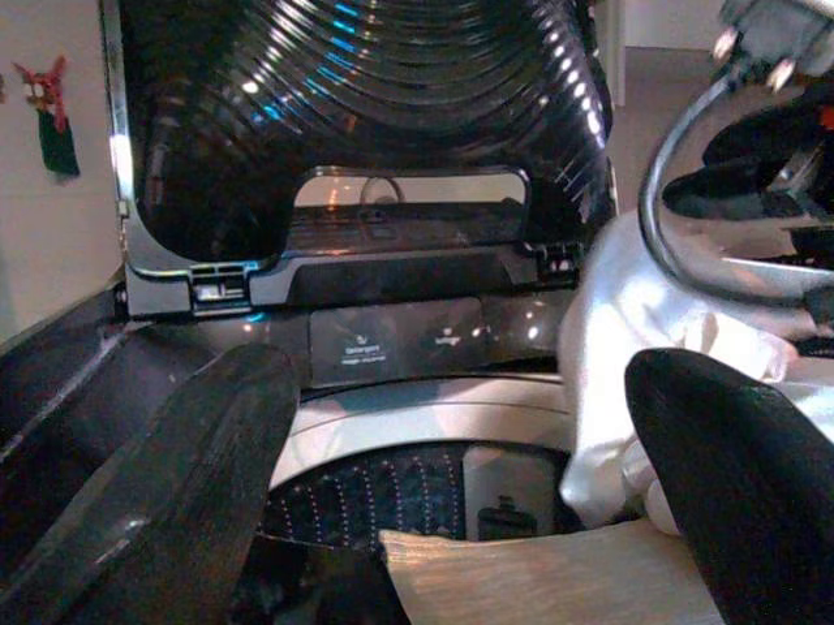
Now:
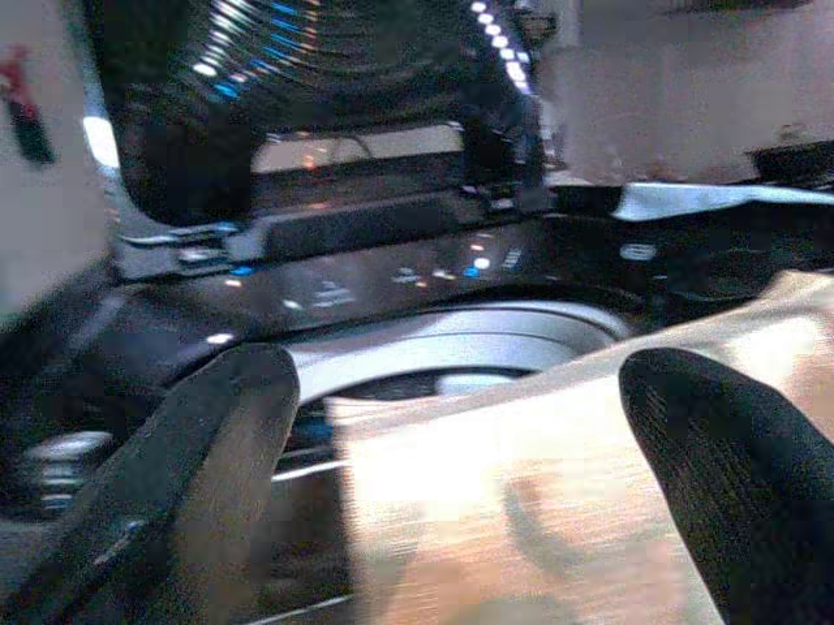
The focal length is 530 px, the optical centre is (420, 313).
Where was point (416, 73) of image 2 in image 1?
[483, 113]
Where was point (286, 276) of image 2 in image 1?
[310, 326]
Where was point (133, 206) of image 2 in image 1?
[147, 233]
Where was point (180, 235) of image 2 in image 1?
[197, 270]
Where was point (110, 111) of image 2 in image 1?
[132, 123]
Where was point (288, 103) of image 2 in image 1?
[337, 133]
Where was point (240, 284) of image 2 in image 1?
[257, 331]
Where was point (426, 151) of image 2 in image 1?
[483, 200]
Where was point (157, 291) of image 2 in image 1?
[161, 332]
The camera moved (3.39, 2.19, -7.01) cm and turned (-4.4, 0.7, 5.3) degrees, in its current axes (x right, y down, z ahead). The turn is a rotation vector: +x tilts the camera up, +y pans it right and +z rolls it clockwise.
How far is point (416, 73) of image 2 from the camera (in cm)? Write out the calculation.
Match in image 1: (483, 113)
Lens distortion: small
With the camera's turn undone = (483, 113) rotated by (4.4, -0.7, -5.3) degrees = (457, 60)
Shift in x = 457 - 416 = 41 px
Pixels from centre = 457 - 420 = 37 px
Depth = (focal length * move right - pixels from centre * move ahead) / shift = (530 * 3.39 - 37 * (-7.01)) / 41 = (1796.7 - (-259.37)) / 41 = 2056.07 / 41 = 50.1 cm
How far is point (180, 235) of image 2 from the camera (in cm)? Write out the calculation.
Match in image 1: (197, 270)
Lens distortion: small
With the camera's turn undone = (197, 270) rotated by (4.4, -0.7, -5.3) degrees = (183, 250)
Shift in y = 250 - 235 = 15 px
Pixels from centre = 250 - 313 = -63 px
Depth = (focal length * move down - pixels from centre * move ahead) / shift = (530 * 2.19 - (-63) * (-7.01)) / 15 = (1160.7 - 441.63) / 15 = 719.07 / 15 = 47.9 cm
